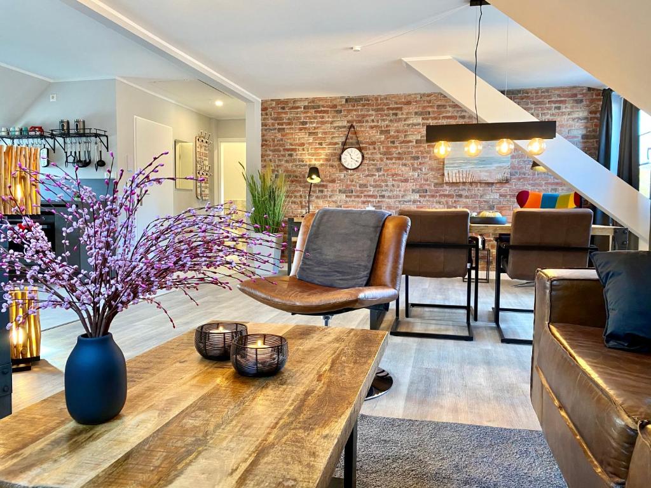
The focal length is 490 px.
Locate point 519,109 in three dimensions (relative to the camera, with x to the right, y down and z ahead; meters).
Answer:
(2.08, -1.45, 5.31)

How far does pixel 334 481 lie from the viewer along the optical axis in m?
1.46

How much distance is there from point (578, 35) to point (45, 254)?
3.00m

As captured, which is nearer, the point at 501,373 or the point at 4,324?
the point at 4,324

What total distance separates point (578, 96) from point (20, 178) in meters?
6.43

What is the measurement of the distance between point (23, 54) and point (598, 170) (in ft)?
20.9

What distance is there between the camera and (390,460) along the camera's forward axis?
1.68 m

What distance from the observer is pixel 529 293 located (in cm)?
535

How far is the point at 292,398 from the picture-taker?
1.13m

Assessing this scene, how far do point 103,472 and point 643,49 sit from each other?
2.83 m

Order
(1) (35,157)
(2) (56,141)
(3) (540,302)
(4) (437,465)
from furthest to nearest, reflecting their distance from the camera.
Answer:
(2) (56,141), (1) (35,157), (3) (540,302), (4) (437,465)

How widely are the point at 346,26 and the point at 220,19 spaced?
110 cm

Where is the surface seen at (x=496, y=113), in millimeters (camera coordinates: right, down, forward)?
(1869, -1431, 5406)

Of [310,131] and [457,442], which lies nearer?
[457,442]

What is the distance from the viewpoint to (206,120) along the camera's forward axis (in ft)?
28.8

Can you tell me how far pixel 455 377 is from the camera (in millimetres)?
2627

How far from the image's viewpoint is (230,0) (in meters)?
3.88

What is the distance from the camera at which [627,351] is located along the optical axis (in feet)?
5.22

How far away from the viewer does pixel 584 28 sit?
2.69 m

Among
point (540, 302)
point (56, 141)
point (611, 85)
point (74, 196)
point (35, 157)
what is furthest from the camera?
point (56, 141)

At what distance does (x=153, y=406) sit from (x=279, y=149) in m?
6.58

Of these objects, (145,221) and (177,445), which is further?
(145,221)

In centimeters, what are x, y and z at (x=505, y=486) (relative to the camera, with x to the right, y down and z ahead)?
(56, 76, 154)
